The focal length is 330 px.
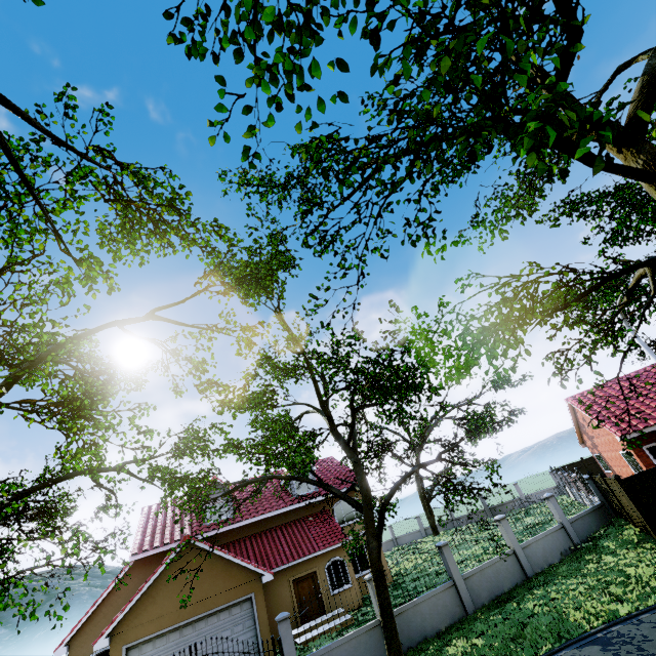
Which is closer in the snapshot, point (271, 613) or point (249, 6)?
point (249, 6)

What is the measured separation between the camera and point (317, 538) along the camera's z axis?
2070 centimetres

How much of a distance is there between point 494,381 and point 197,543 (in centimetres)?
3834

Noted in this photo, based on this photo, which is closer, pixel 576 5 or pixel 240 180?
pixel 576 5

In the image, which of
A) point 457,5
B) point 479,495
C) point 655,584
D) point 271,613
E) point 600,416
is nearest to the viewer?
point 457,5

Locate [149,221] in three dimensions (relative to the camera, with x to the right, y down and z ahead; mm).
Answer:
(-4857, -2881, 8906)

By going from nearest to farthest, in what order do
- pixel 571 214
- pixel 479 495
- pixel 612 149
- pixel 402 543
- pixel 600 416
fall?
1. pixel 612 149
2. pixel 571 214
3. pixel 600 416
4. pixel 479 495
5. pixel 402 543

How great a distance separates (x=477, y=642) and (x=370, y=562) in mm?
4201

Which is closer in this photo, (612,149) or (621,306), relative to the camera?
(612,149)

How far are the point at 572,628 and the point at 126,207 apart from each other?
56.1ft

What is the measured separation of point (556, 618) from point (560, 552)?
6779 mm

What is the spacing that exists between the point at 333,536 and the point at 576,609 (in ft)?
44.0

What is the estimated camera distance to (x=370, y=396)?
43.8 ft

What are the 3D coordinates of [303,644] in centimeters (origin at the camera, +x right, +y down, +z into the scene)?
(-117, 1539, 1597)

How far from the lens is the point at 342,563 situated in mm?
20094

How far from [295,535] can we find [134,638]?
9828 millimetres

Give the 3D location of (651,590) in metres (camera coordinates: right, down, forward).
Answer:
(9.99, 8.12, 10.13)

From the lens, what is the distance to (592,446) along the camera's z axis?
25.5 metres

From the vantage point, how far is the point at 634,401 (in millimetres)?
20453

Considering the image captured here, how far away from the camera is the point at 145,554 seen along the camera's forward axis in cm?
1878

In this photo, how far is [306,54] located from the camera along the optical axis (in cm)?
299

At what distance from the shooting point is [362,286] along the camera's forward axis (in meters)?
8.25

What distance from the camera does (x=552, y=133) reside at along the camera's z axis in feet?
7.46
